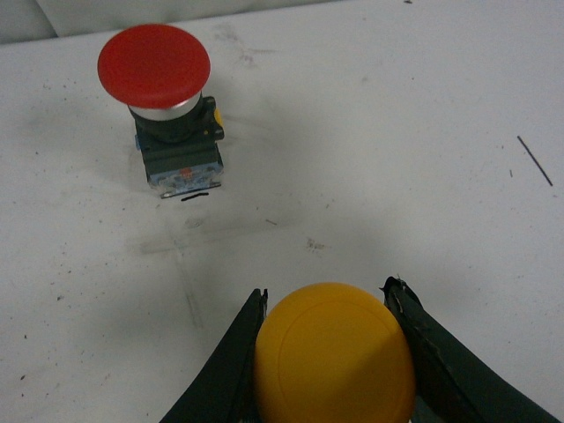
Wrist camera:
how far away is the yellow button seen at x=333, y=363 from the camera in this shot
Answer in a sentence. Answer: The estimated depth of the yellow button seen at x=333, y=363 from the camera is 7.1 cm.
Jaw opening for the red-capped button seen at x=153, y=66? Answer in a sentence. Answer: To fit around the red-capped button seen at x=153, y=66, the fingers should spread 3.9 cm.
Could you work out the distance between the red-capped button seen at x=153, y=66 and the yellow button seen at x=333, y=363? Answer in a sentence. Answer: Going straight from the red-capped button seen at x=153, y=66 to the yellow button seen at x=333, y=363 covers 11.7 cm.
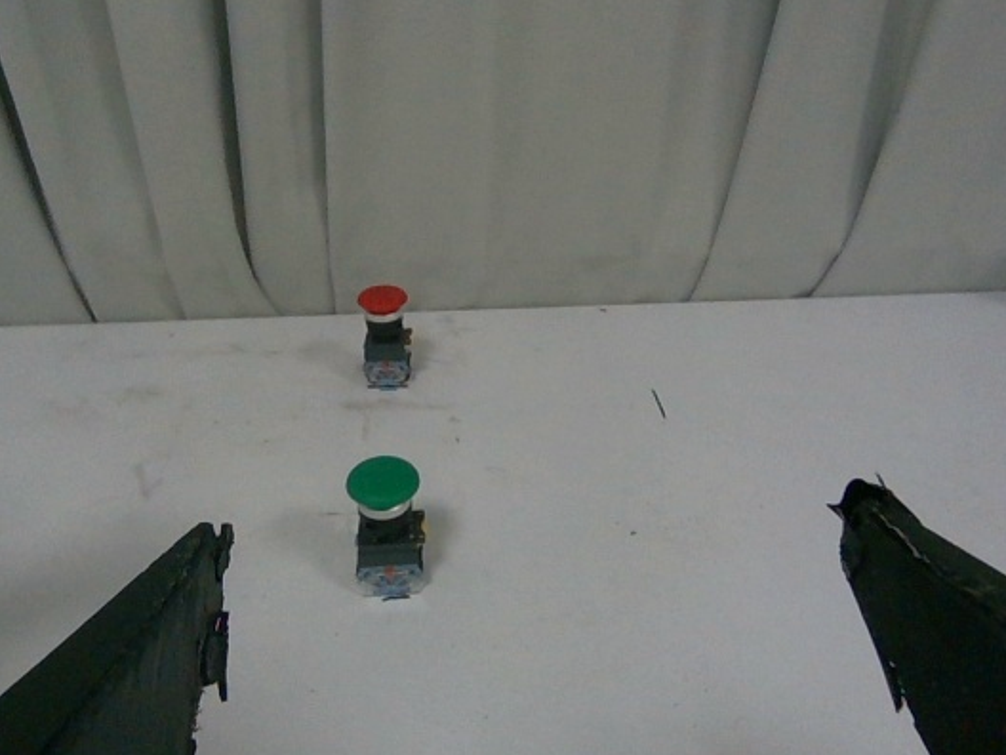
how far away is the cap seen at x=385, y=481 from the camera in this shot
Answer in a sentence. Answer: The estimated depth of the cap seen at x=385, y=481 from the camera is 40.4 cm.
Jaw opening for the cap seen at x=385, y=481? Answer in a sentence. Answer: To fit around the cap seen at x=385, y=481, the fingers should spread 3.7 cm.
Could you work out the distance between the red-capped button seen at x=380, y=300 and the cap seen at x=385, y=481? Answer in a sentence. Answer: Going straight from the red-capped button seen at x=380, y=300 to the cap seen at x=385, y=481 covers 21.2 cm.
